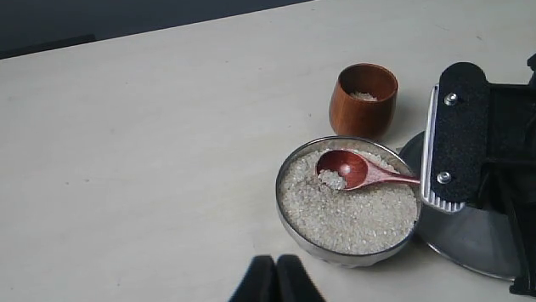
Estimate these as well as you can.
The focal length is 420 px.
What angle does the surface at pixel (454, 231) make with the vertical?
88 deg
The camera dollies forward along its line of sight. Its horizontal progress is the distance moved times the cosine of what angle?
49 deg
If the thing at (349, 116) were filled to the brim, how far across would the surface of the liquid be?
6.6 cm
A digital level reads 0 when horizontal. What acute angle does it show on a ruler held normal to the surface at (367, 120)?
3 deg
